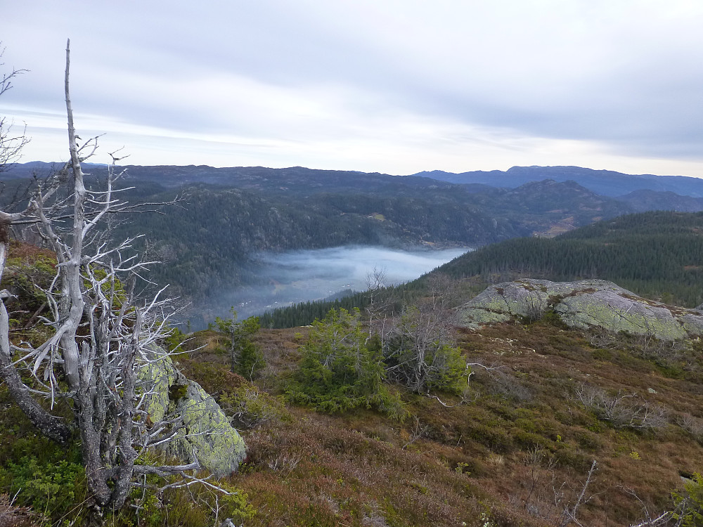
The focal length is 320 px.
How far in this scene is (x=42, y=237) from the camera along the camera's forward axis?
4.41m

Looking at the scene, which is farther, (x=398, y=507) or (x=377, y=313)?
(x=377, y=313)

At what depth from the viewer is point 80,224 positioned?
4.39 metres

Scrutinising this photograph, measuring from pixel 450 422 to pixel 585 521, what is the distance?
6543 mm

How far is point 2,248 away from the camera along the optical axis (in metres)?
4.68

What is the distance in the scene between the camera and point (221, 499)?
5648 millimetres

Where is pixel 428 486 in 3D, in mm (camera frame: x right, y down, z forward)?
(2272, 6588, 9406)

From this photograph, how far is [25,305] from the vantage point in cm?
830

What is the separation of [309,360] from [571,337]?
31133 millimetres

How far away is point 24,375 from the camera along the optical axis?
6.71m

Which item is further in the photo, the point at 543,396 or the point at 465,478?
the point at 543,396

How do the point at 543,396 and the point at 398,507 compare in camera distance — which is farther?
the point at 543,396

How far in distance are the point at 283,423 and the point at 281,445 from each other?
199cm

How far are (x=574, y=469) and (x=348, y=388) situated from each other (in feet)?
35.4

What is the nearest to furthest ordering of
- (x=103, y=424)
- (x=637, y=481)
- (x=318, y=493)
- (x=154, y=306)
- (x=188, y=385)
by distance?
1. (x=103, y=424)
2. (x=154, y=306)
3. (x=318, y=493)
4. (x=188, y=385)
5. (x=637, y=481)

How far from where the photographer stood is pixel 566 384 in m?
23.0

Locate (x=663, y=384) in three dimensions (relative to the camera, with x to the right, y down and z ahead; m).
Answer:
(24.75, 9.57, 25.30)

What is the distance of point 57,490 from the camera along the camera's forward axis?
4105mm

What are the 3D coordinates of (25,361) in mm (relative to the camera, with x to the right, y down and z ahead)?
(-6634, 1997, 6488)

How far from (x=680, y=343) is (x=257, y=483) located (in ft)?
140

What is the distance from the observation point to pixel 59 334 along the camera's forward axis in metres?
4.09

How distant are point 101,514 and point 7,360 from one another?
2.44m

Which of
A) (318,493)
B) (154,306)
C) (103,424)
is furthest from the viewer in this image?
(318,493)
